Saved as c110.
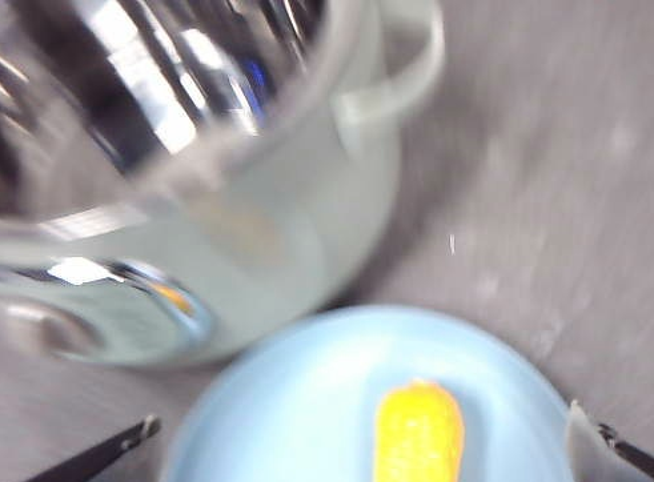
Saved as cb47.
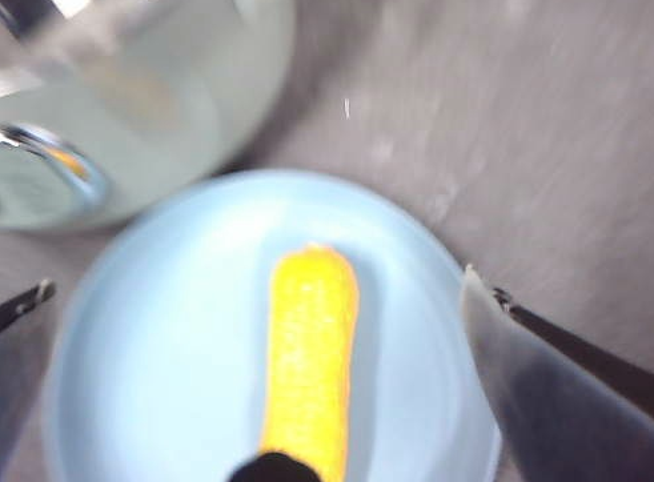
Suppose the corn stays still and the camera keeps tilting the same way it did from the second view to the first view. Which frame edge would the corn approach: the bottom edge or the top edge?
The bottom edge.
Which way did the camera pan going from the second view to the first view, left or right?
Left.
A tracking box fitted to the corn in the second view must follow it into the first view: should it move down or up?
Down.
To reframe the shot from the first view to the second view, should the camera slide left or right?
Right.
